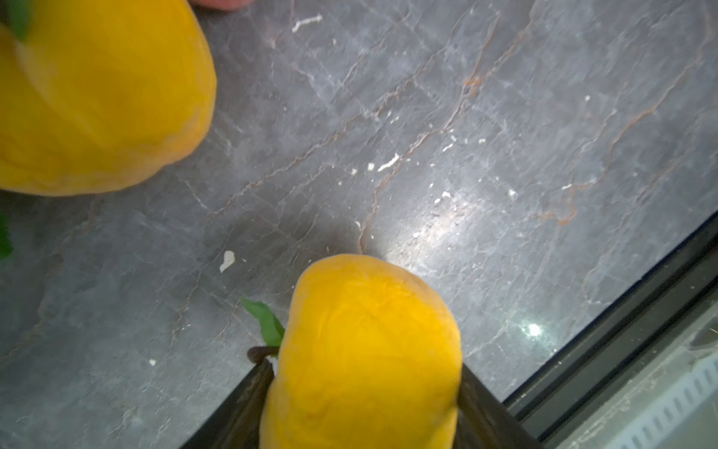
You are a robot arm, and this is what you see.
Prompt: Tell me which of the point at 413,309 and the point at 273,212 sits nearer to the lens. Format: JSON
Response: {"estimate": "point at 413,309"}

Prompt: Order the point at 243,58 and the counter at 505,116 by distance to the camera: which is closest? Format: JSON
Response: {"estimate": "point at 243,58"}

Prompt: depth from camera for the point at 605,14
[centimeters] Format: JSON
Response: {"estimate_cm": 14.4}

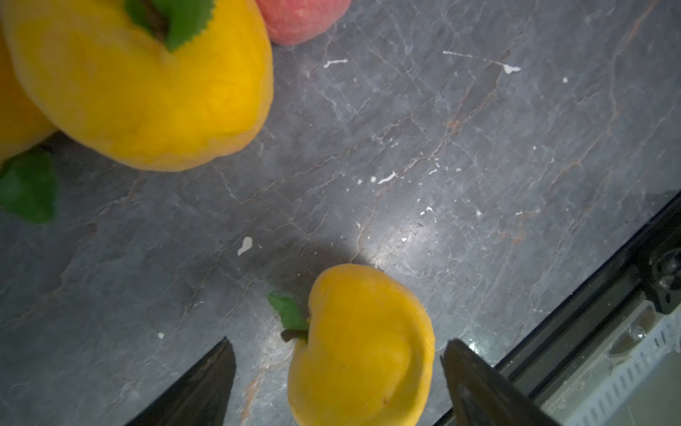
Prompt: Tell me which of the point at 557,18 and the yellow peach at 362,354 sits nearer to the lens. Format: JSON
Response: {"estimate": "yellow peach at 362,354"}

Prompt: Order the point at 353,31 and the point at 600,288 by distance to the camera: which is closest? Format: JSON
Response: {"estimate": "point at 353,31"}

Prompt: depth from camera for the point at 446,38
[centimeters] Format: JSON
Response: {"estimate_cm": 16.2}

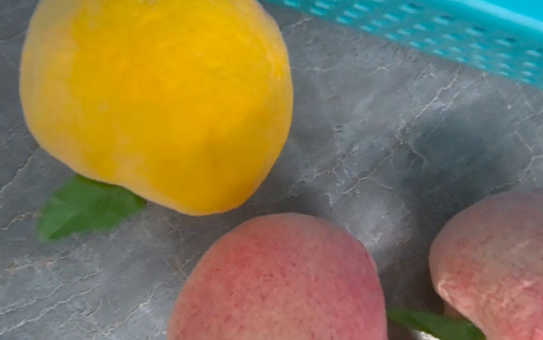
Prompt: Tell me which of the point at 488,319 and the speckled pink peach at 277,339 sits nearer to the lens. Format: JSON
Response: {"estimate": "speckled pink peach at 277,339"}

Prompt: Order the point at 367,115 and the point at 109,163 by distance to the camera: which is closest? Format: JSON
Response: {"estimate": "point at 109,163"}

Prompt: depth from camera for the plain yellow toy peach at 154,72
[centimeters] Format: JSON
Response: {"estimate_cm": 8.4}

